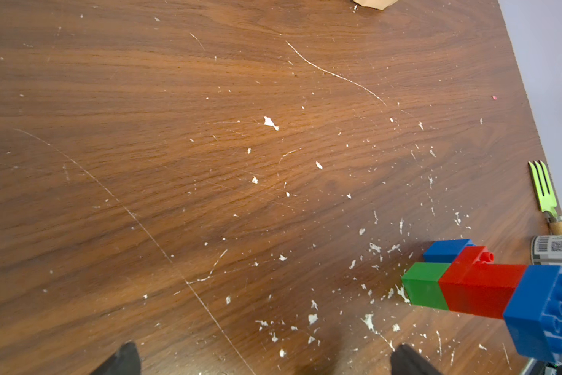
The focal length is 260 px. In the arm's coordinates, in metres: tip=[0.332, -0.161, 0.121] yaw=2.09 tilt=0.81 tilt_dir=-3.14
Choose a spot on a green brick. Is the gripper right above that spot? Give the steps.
Green brick: at (420, 278)
Where the gripper would land: (198, 305)
Offset right in the picture: about 0.223 m
Offset up in the picture: about 0.011 m
Picture right, in the arm's axes = (cos(yaw), sin(yaw)) = (cos(2.09), sin(2.09)) = (-0.496, 0.868)
Picture up, in the arm's axes = (-sin(yaw), cos(yaw)) = (-0.868, -0.496)
Move = offset right * picture right + offset up * picture up = 0.223 * (-0.496, 0.868) + 0.011 * (-0.868, -0.496) = (-0.120, 0.188) m
Goal = tip + move = (0.332, -0.161) + (-0.120, 0.188) = (0.212, 0.027) m
Distance to move = sqrt((-0.120)^2 + 0.188^2) = 0.223 m
Lined up (within 0.02 m)? 0.223 >= 0.02, so no
